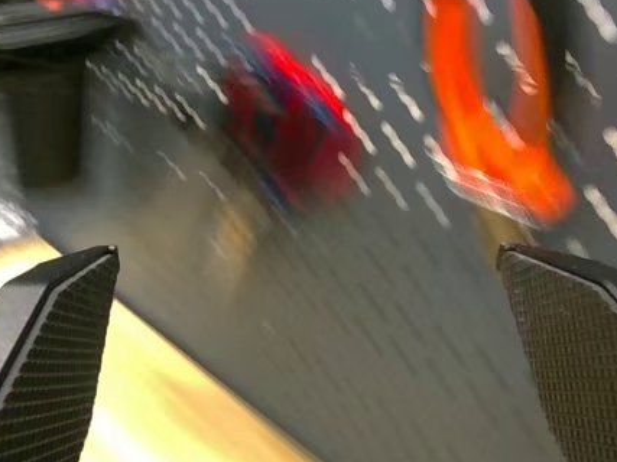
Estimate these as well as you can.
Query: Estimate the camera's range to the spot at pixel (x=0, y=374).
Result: approx. 6.2 cm
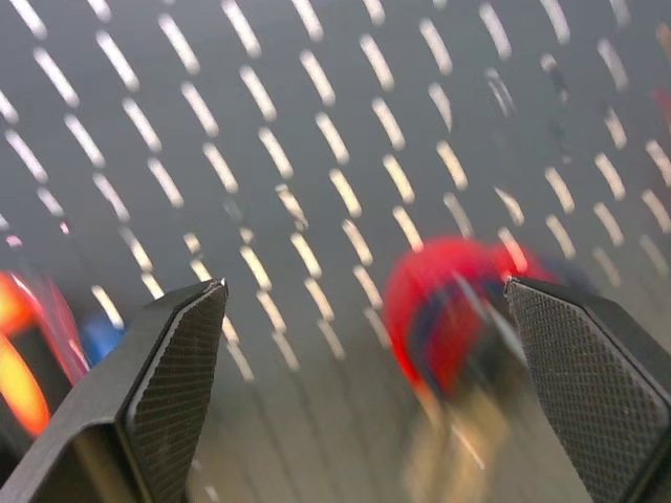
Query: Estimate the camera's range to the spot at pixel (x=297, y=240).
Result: approx. 18.2 cm
